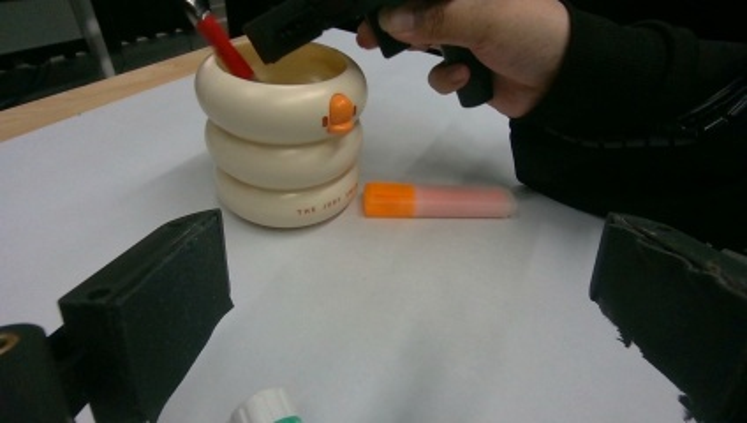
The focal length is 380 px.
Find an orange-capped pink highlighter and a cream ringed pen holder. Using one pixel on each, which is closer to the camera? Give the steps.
Orange-capped pink highlighter: at (393, 200), depth ~ 27.5 cm
Cream ringed pen holder: at (284, 133), depth ~ 20.8 cm
Compare the depths: 20.8 < 27.5
Closer: cream ringed pen holder
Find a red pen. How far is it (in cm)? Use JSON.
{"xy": [207, 23], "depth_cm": 20.8}
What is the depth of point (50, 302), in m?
0.201
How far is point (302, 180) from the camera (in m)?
0.230
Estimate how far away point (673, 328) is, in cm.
6.8
